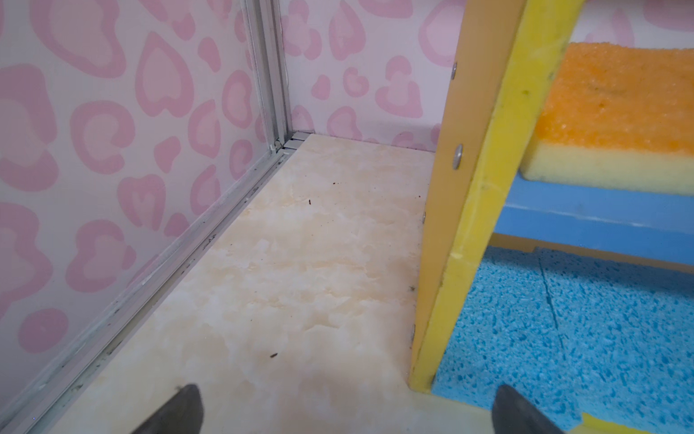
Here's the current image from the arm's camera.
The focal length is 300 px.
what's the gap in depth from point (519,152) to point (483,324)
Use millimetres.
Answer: Approx. 108 millimeters
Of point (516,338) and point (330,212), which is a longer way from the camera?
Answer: Point (330,212)
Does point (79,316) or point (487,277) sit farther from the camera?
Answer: Point (79,316)
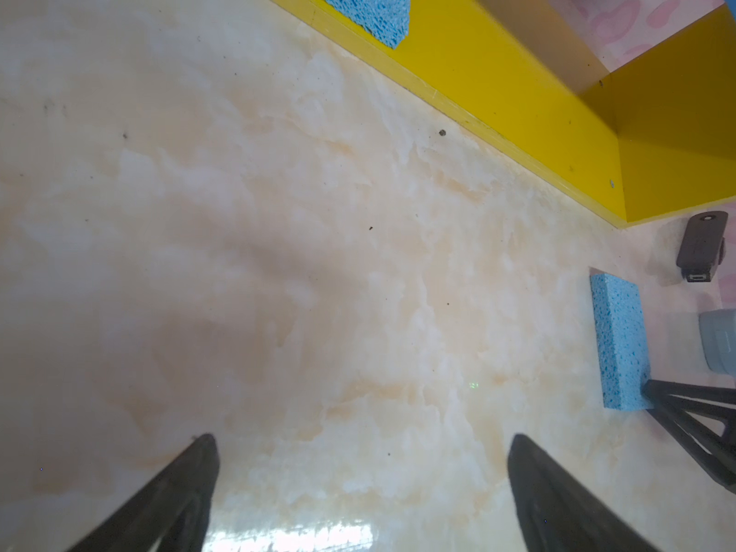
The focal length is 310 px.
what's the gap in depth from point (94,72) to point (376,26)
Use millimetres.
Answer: Approx. 63 millimeters
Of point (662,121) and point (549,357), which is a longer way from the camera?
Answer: Point (662,121)
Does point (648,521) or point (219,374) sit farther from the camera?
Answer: Point (648,521)
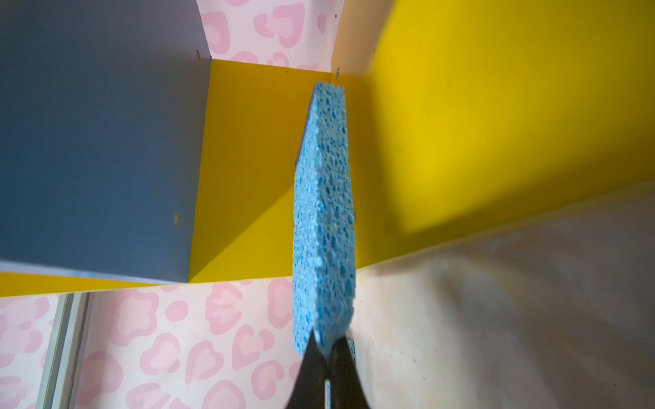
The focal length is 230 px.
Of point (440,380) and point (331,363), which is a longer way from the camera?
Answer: Point (440,380)
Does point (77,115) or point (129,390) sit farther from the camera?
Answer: Point (129,390)
